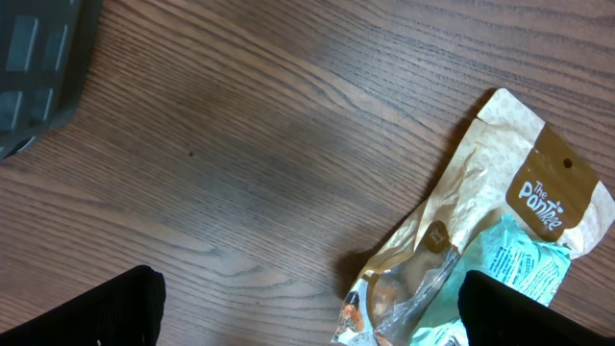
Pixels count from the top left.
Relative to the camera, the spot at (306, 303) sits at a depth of 270 millimetres.
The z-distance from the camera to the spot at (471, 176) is 210 millimetres.
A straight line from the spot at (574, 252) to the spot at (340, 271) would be 180 millimetres long.
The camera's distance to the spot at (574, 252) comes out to 236 millimetres.
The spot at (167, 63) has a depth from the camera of 214 millimetres.
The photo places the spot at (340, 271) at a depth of 261 millimetres.
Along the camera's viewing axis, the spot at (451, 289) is 211 millimetres out.
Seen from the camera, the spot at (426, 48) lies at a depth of 214 millimetres.
